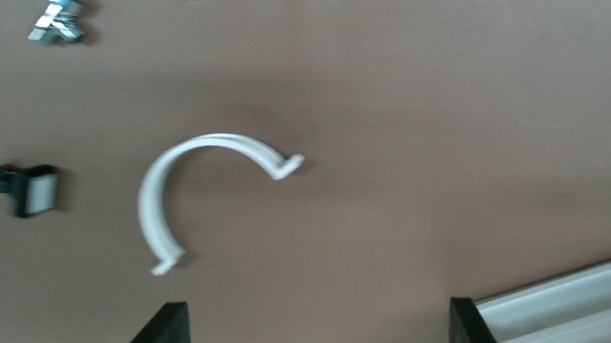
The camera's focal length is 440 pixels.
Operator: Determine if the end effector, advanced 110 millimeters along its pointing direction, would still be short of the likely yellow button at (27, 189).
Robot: Yes.
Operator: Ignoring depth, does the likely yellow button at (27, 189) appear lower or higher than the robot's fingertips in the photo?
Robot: Higher.
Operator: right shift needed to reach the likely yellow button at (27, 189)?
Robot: No.
